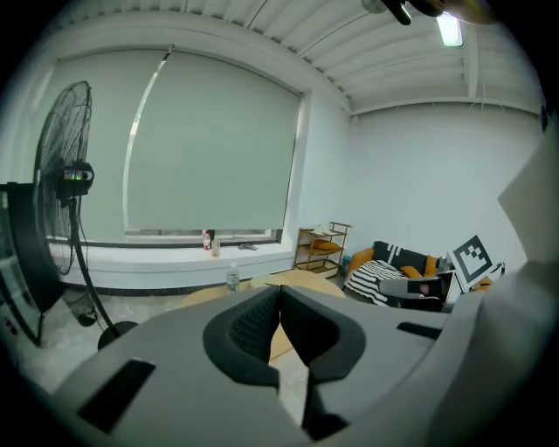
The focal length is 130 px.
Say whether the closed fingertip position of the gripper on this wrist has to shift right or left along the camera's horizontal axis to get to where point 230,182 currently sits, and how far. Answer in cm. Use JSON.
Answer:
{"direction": "left", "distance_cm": 56.4}

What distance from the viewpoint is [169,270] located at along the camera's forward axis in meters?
1.014

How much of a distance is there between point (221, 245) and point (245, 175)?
3.029 ft

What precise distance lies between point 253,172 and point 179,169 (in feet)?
2.701

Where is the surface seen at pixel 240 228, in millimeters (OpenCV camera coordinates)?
(-482, 107, 1600)

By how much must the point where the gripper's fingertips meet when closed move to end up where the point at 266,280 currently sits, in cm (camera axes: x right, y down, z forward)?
(-8.8, 33.3, 67.8)

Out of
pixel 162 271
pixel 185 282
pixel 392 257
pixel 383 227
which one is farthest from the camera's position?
pixel 383 227

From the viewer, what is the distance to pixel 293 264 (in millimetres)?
1887

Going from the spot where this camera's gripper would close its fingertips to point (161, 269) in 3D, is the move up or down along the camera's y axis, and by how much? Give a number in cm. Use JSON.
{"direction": "down", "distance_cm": 42.0}

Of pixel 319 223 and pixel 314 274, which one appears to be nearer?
pixel 314 274

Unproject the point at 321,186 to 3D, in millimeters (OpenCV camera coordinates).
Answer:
(639, -505, 1906)

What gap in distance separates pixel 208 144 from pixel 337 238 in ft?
7.895

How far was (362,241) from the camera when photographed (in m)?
2.075

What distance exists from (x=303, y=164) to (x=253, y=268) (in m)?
1.478

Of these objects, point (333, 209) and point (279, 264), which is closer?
point (279, 264)

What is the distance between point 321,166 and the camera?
1830mm

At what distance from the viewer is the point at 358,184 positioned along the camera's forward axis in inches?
84.05

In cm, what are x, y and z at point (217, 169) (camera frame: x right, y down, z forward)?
(-67.3, -54.0, 129.8)

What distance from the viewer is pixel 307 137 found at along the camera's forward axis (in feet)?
5.250

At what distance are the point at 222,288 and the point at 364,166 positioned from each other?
267.0 centimetres

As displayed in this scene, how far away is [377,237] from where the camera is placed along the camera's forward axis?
73.11 inches

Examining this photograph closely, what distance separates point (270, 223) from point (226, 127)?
1.314 meters

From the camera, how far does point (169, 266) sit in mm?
1010

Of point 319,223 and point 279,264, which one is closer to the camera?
point 279,264

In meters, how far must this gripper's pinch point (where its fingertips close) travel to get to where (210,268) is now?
1.417

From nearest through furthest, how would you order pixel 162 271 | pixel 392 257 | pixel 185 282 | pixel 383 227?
pixel 162 271 → pixel 185 282 → pixel 392 257 → pixel 383 227

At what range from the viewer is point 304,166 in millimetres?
1652
